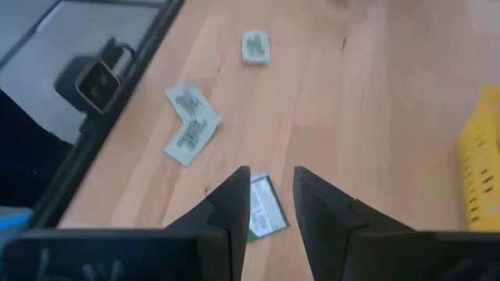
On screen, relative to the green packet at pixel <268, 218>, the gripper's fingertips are higher.
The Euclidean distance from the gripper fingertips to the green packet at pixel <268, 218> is 108 millimetres.
